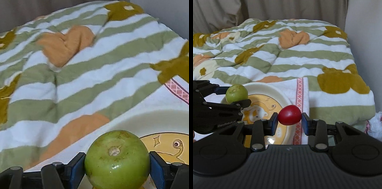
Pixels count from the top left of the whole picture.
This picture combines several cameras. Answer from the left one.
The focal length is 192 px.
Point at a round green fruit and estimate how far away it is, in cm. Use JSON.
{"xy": [116, 163], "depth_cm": 12.4}
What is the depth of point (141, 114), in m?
0.204
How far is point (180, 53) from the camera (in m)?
0.562
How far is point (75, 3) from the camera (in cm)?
109.2
